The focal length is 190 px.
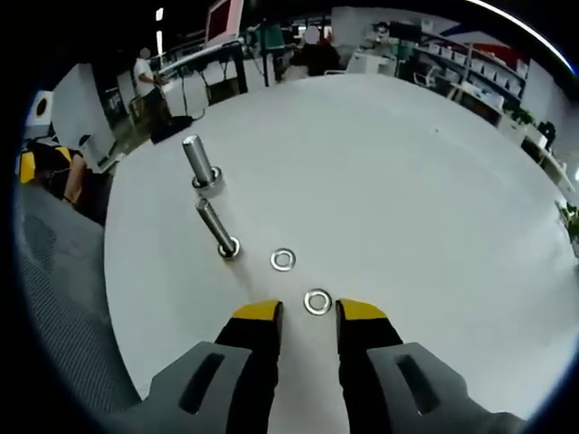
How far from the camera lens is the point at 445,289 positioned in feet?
0.383

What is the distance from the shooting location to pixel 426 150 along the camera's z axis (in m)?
0.243

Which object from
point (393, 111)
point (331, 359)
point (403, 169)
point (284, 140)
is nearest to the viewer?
point (331, 359)

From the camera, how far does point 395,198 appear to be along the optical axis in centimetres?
18.1

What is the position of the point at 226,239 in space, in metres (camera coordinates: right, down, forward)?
(-0.055, 0.016, 0.134)

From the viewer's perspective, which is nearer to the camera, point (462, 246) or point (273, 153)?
point (462, 246)

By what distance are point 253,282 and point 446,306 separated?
0.510 feet

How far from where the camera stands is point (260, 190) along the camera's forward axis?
19.6 centimetres

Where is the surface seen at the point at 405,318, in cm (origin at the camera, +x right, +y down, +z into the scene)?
(7.5, 7.3, 10.9)

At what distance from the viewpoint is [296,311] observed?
12.0cm

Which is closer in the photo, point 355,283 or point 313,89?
point 355,283

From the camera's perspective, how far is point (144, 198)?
20.7cm

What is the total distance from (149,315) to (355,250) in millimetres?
189

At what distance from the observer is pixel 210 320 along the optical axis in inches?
4.53

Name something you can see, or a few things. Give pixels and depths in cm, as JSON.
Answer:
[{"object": "bench", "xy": [425, 217], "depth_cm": 16.4}]

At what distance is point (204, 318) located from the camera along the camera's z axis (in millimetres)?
116

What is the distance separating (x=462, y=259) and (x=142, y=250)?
0.326m

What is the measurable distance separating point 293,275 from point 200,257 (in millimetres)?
84
